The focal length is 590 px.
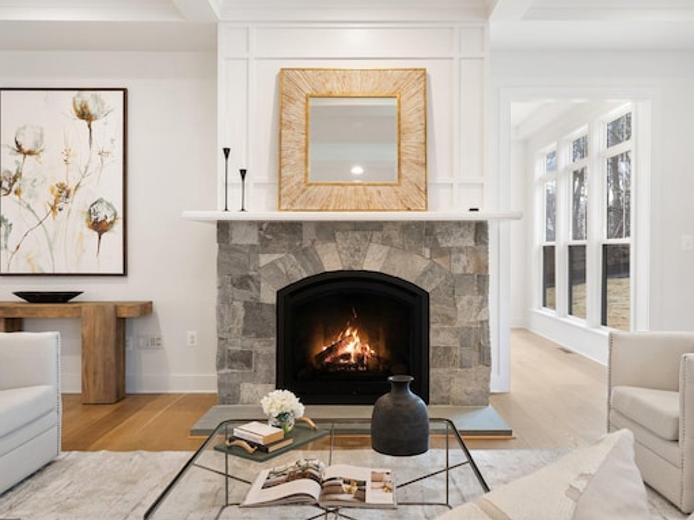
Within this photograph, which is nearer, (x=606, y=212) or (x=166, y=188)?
(x=166, y=188)

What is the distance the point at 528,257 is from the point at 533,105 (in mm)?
2329

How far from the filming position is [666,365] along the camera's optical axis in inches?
110

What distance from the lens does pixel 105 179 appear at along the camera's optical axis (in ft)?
14.4

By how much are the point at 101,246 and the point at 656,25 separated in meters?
4.14

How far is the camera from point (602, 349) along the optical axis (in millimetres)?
5521

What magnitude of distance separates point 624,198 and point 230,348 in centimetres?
380

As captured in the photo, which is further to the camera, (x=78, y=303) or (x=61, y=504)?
(x=78, y=303)

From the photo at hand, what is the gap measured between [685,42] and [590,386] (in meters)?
2.62

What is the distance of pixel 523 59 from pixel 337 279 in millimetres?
2175

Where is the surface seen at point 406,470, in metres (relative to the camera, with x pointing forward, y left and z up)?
(2.04, -0.21, -0.73)

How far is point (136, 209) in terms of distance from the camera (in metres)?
4.42

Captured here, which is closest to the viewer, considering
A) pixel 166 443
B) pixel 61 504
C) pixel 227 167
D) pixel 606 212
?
pixel 61 504

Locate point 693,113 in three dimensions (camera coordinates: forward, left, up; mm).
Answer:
(4360, -2592, 1098)

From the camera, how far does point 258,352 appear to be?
387 cm

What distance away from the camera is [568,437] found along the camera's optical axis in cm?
332

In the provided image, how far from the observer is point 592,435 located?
11.0 ft

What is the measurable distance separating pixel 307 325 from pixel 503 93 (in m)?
2.23

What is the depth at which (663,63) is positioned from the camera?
172 inches

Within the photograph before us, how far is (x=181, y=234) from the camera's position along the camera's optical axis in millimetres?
4430

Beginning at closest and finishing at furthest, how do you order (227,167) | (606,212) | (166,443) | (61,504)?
(61,504) → (166,443) → (227,167) → (606,212)

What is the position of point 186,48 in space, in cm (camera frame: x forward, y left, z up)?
(435, 117, 155)

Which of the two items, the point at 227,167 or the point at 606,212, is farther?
the point at 606,212
